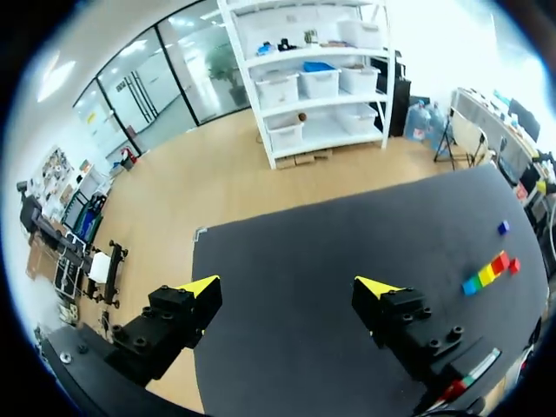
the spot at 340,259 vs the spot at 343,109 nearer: spot at 340,259
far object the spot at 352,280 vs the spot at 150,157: spot at 150,157
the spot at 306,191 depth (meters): 1.40
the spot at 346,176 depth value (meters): 1.42
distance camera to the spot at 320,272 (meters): 0.32
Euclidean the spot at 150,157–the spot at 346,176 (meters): 2.98
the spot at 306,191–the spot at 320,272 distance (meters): 1.12
